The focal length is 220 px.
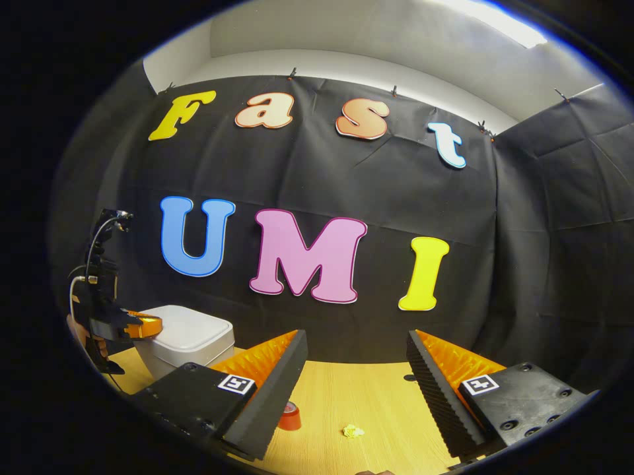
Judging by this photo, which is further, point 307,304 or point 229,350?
point 307,304

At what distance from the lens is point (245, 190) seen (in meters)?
0.63

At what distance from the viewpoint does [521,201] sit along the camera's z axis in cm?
56.9

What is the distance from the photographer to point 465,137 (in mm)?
717

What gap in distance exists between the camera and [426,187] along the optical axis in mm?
641

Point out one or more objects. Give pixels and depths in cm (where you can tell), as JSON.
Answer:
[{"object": "small yellow crumpled paper ball", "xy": [352, 431]}, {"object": "desktop garbage bin", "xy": [187, 340], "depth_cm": 27.3}]

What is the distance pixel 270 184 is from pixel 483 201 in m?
0.82

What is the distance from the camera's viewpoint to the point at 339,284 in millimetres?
619

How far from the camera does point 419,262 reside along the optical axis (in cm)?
62.4

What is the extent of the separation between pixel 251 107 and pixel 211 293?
2.608ft

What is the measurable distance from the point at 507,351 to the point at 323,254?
886mm

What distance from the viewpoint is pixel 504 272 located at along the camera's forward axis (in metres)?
0.59

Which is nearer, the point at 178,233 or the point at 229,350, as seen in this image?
the point at 229,350

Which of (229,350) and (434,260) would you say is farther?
(434,260)

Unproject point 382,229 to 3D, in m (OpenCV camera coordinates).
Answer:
(0.199, -0.027, 0.620)

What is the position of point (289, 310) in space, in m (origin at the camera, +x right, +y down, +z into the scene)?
(-0.094, 0.261, 0.635)

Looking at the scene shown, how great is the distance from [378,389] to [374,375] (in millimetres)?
91

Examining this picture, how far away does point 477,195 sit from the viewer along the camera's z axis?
0.66 m
